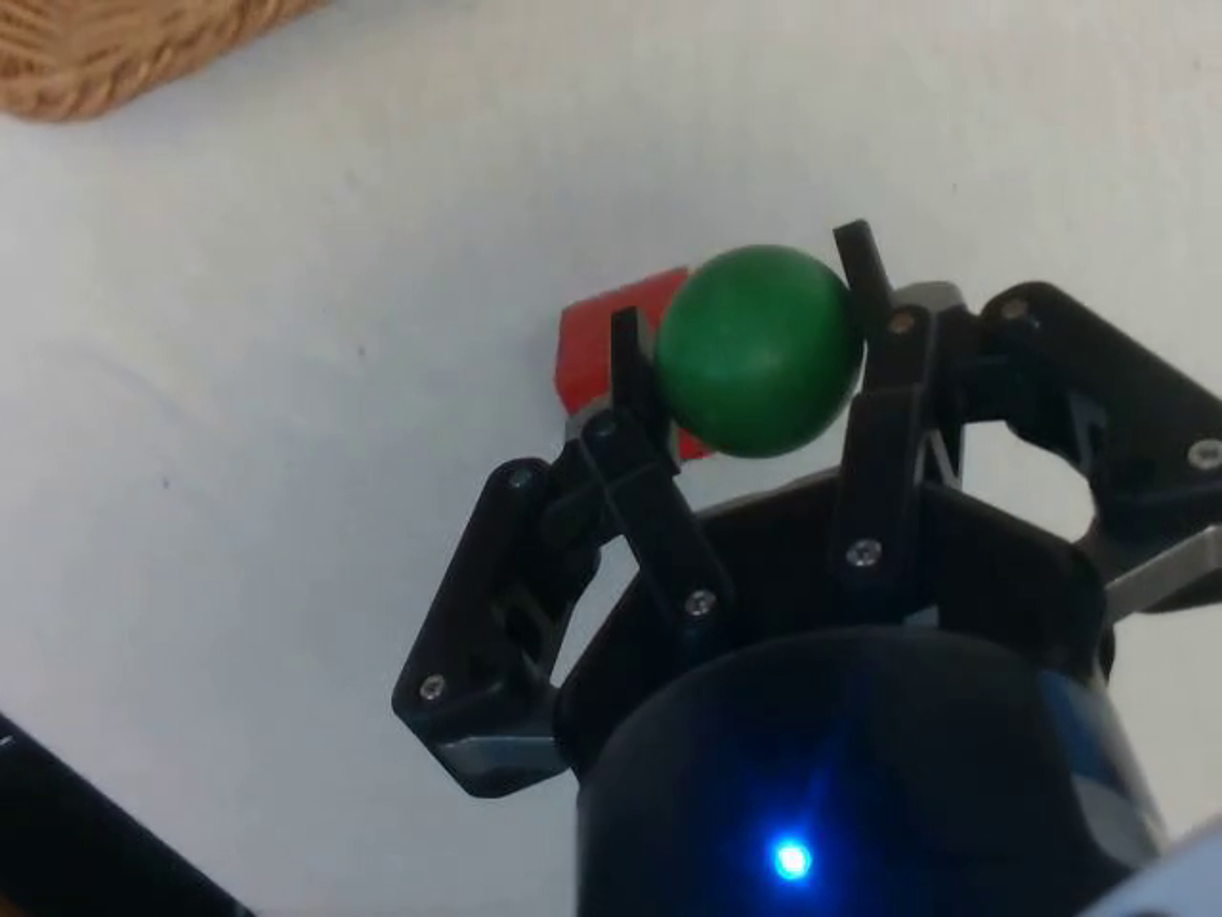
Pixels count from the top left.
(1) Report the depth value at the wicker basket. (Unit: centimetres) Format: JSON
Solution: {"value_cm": 32.2}
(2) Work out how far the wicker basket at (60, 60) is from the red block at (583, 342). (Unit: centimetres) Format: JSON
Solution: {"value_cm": 17.7}
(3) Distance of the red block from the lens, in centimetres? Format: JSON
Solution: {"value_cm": 40.5}
